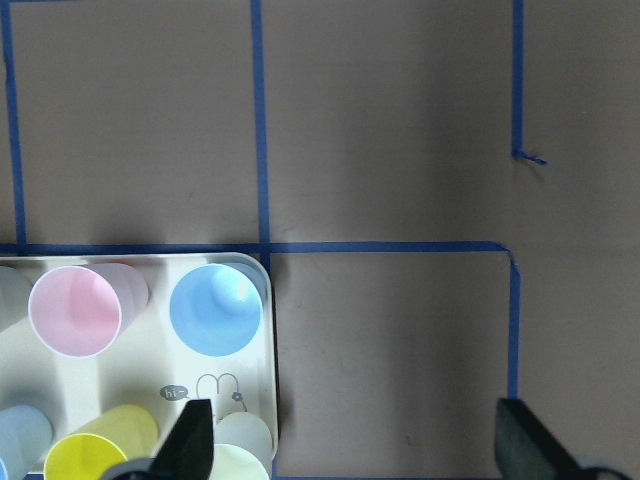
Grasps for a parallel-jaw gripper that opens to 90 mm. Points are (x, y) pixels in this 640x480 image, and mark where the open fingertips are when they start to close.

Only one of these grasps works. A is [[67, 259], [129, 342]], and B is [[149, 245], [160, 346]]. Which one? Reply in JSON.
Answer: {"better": "A", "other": "slips"}

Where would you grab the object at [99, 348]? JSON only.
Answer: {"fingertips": [[82, 254], [126, 344]]}

